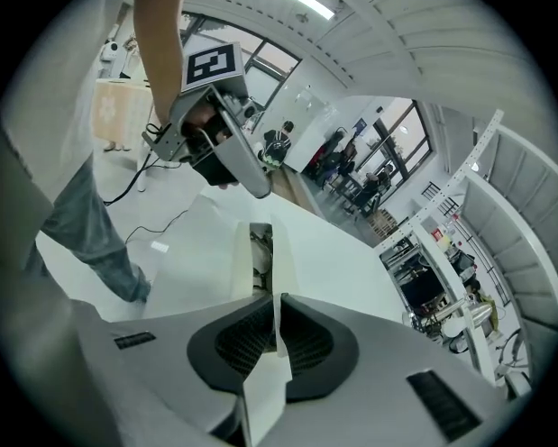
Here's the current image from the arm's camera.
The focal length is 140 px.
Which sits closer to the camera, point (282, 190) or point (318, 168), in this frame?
Point (282, 190), I think.

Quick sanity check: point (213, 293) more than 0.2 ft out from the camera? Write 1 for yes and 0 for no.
1

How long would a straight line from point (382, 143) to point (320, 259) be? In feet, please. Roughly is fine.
About 16 ft.

